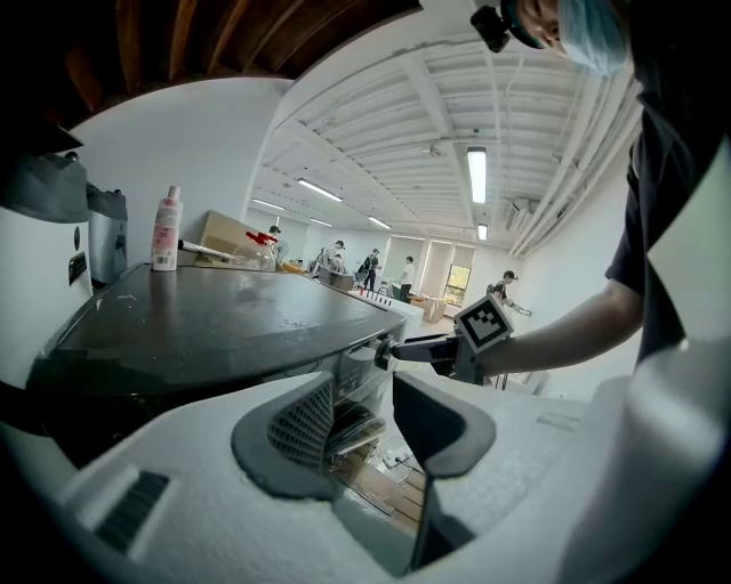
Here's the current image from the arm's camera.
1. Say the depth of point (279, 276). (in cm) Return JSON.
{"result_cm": 58.2}
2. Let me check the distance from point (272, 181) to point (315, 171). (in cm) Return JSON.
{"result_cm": 150.1}
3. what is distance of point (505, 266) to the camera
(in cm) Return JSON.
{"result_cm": 396.1}
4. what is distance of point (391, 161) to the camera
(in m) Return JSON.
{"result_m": 2.351}
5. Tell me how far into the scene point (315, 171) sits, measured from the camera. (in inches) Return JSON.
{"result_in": 121.7}
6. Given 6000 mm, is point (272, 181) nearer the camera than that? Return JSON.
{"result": true}
